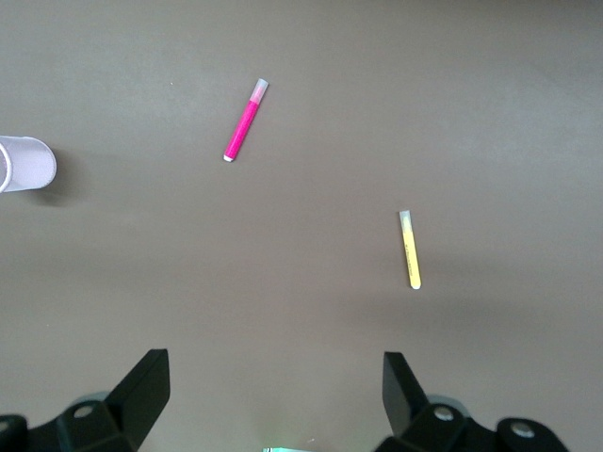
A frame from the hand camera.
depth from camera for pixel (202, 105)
around 56.3 centimetres

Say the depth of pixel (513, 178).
around 57.6 centimetres

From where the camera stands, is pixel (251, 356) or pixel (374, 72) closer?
pixel (374, 72)

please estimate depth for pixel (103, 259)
around 61.2 centimetres

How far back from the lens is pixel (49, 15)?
around 54.2 centimetres

